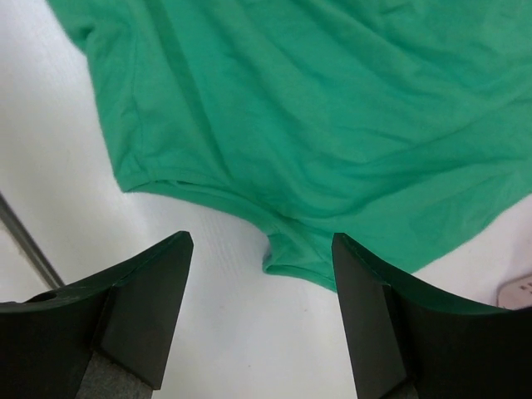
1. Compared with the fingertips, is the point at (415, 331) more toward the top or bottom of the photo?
bottom
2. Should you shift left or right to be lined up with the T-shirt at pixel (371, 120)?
right
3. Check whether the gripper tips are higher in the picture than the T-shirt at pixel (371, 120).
no
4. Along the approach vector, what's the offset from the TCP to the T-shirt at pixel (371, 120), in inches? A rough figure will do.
6 in
